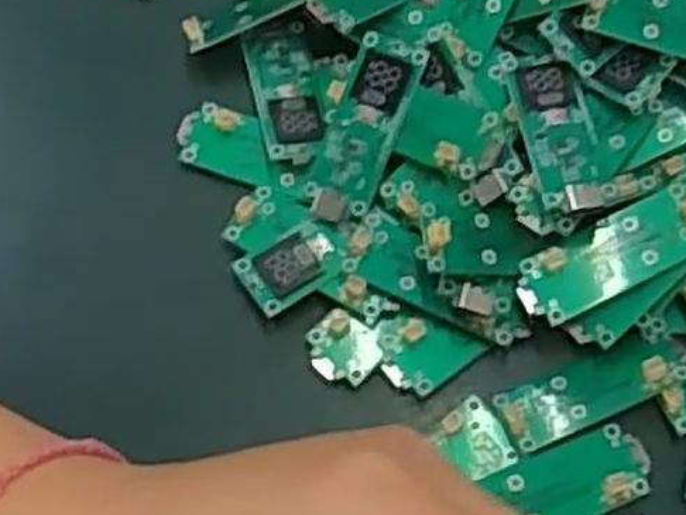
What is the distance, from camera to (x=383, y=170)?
0.286 meters

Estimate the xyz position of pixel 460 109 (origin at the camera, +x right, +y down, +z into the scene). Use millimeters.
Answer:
(31, -39, 278)

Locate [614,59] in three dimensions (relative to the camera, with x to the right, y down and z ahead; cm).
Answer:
(7.1, -5.1, 27.5)

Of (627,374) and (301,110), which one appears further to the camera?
(301,110)

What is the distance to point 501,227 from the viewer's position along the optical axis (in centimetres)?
27.2

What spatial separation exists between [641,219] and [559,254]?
0.075 feet

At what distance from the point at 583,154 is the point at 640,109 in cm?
2.2

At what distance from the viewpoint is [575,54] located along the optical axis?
0.911ft

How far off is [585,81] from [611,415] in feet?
0.283

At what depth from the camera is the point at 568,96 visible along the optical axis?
27.5 cm

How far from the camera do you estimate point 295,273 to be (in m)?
0.281

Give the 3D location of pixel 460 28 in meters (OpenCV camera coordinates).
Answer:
(0.032, -0.063, 0.292)

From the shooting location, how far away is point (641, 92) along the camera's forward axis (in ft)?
0.896

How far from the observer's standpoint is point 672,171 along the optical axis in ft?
0.906

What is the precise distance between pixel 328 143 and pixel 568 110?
0.211 ft

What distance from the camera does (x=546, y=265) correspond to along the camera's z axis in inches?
10.67

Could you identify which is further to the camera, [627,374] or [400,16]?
[400,16]

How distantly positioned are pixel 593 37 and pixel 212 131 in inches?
4.21

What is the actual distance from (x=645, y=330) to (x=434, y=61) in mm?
89

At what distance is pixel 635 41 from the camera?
0.894 feet
